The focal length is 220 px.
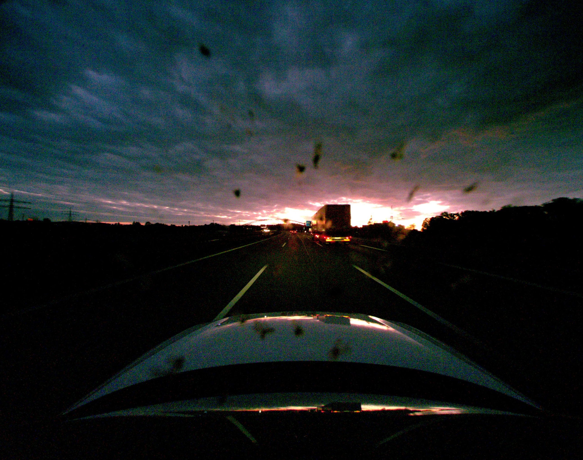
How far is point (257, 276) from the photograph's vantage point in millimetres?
7061

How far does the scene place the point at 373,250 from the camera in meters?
15.2

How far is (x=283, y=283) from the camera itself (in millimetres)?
6095

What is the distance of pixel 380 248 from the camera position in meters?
16.4

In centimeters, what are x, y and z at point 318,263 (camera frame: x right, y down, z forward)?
(100, 152, 959)

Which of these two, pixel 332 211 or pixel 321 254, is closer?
pixel 321 254

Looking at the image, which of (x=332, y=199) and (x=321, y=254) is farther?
(x=332, y=199)

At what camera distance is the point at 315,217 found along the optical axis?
101 ft

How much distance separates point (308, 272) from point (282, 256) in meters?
4.99

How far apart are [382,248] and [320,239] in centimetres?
1067

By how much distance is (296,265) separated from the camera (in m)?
9.23

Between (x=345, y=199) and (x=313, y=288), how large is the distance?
1570 centimetres

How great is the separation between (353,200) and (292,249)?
7.82 meters

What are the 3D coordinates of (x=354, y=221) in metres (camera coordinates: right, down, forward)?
(5.40, -0.64, 20.03)

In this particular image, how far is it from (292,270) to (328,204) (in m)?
13.0

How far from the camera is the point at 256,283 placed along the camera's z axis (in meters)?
6.14

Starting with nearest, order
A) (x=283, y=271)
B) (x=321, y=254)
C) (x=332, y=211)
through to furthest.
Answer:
1. (x=283, y=271)
2. (x=321, y=254)
3. (x=332, y=211)

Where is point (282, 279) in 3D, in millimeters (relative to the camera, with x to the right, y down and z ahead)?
(-396, 1516, 6595)

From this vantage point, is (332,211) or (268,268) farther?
(332,211)

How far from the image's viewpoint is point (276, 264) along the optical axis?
9784 millimetres

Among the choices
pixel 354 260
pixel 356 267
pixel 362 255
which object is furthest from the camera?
pixel 362 255

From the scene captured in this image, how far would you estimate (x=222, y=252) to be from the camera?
15067mm

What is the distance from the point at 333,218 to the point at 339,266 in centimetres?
1162
